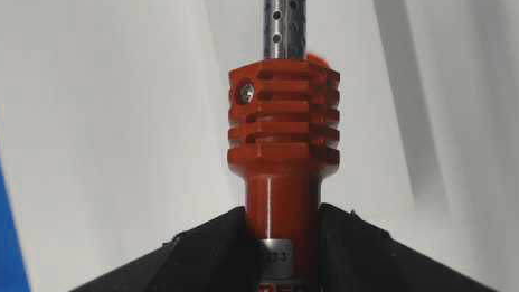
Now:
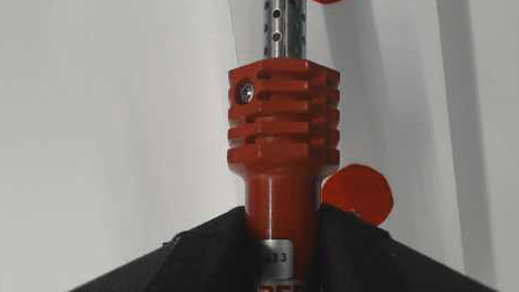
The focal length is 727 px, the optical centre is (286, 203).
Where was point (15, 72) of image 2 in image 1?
[26, 11]
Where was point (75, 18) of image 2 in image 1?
out of view
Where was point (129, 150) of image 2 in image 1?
[119, 68]
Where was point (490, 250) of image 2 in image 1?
[429, 133]
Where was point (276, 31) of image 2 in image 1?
moved
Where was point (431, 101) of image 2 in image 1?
[361, 0]
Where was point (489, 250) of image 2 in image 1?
[428, 133]
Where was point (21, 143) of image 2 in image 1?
[32, 68]
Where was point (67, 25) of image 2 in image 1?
out of view
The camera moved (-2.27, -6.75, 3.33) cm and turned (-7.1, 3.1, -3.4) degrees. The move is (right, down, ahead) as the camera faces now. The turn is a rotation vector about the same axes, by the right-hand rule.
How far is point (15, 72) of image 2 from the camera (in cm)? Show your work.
In image 1: (26, 11)
Lens distortion: small
Corrected for the turn = (26, 11) rotated by (7.1, -3.1, 3.4) degrees = (-16, -112)
Parallax in y = -112 - 72 = -184 px
Pixels from centre = -112 - 203 = -315 px
Depth = (focal length · move down - pixels from centre · move ahead) / parallax = (727 · (-6.75) - (-315) · 3.33) / (-184) = (-4907.25 - (-1048.95)) / (-184) = -3858.3 / (-184) = 21.0 cm
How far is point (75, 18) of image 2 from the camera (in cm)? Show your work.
In image 1: out of view, so can't triangulate
Estimated depth ≈ 20.7 cm
